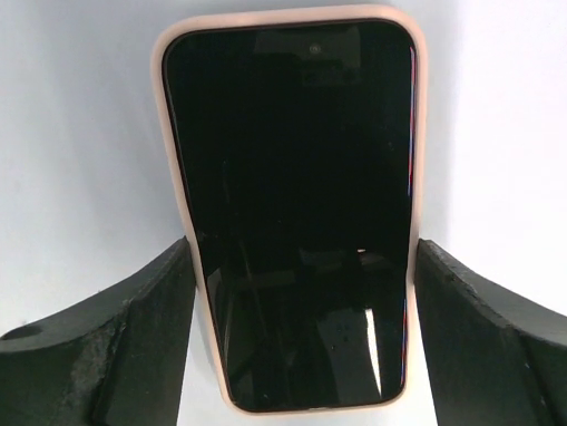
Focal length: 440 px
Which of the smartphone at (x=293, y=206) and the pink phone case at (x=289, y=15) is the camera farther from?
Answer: smartphone
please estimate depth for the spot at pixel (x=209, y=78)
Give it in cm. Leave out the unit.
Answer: 11.4
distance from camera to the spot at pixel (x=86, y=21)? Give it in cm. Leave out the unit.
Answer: 12.5
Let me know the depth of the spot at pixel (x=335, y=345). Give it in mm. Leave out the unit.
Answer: 152
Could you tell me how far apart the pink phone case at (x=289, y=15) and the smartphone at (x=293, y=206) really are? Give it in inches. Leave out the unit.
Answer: 2.1
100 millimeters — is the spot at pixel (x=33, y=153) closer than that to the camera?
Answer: No.
